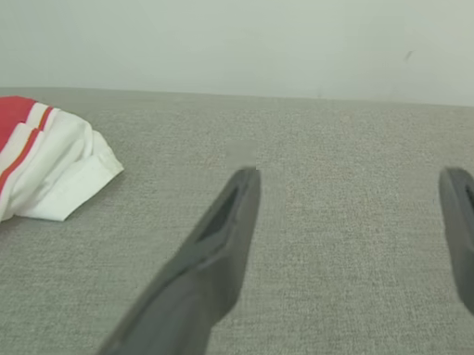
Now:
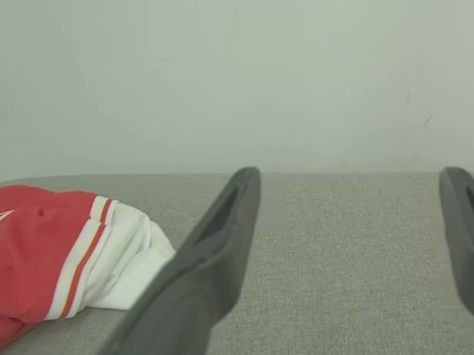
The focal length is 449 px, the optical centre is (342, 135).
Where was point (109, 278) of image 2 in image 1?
[41, 186]
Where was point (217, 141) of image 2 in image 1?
[183, 62]
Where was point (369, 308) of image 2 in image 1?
[329, 228]
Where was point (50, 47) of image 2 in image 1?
out of view
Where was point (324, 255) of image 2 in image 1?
[285, 174]
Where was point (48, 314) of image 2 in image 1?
out of view
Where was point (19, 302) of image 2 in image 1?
out of view
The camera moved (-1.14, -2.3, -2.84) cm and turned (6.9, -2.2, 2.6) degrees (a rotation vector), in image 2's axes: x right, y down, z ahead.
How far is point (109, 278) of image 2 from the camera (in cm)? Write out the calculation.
Same point in image 1: (41, 186)
Lens distortion: small
Without the rotation = (41, 186) rotated by (-6.9, 2.2, -2.6) degrees = (63, 253)
Disparity in x = 63 − 109 = -46 px
Pixels from centre = 63 − 342 = -279 px
Depth = (focal length × move right − pixels from centre × move ahead) / disparity = (449 × (-1.14) − (-279) × (-2.84)) / (-46) = (-511.86 − 792.36) / (-46) = -1304.22 / (-46) = 28.4 cm
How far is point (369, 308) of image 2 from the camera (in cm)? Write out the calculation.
Same point in image 1: (329, 228)
Lens distortion: small
Without the rotation = (329, 228) rotated by (-6.9, 2.2, -2.6) degrees = (352, 286)
Disparity in y = 286 − 308 = -22 px
Pixels from centre = 286 − 135 = 151 px
Depth = (focal length × move down − pixels from centre × move ahead) / disparity = (449 × (-2.3) − 151 × (-2.84)) / (-22) = (-1032.7 − (-428.84)) / (-22) = -603.86 / (-22) = 27.4 cm
